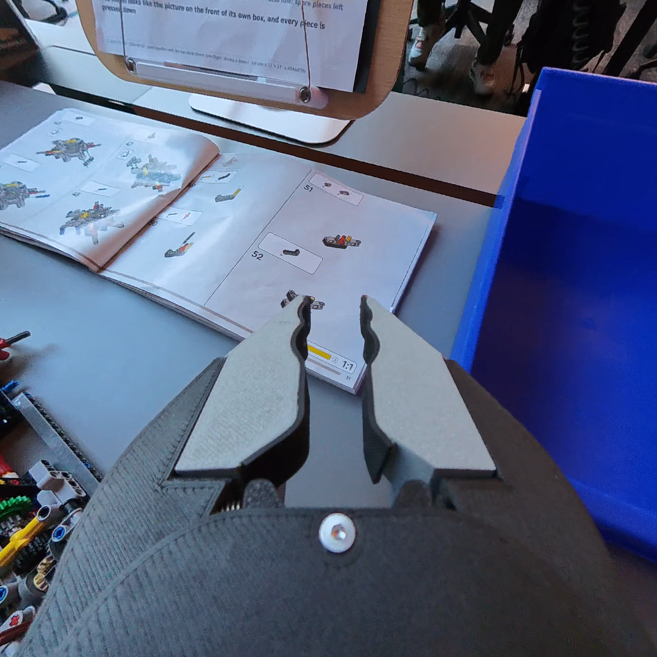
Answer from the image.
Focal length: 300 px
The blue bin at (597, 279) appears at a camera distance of 10 in.
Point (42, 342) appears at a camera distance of 10 in.
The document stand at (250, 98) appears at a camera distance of 12 in.
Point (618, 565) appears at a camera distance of 7 in.
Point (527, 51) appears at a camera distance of 57 in.
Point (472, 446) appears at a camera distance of 3 in.
